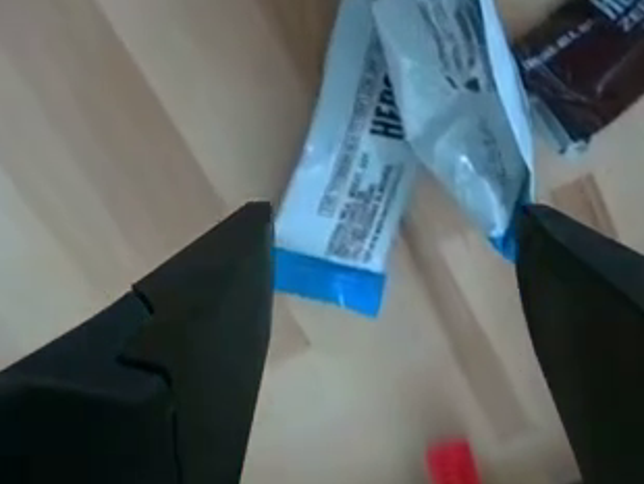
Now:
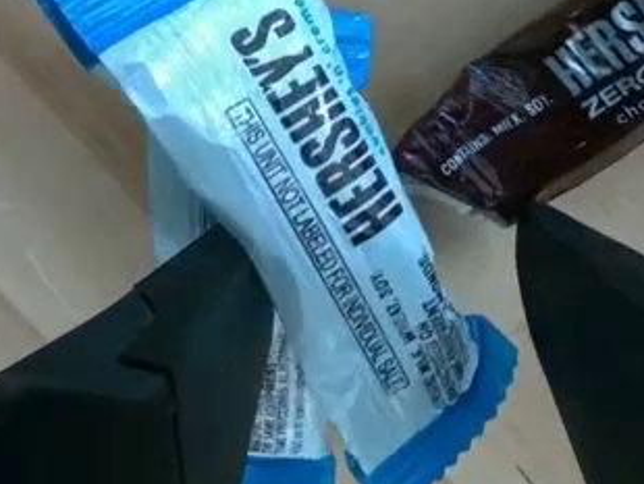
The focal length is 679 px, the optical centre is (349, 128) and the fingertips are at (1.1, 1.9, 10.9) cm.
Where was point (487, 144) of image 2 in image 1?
[557, 55]
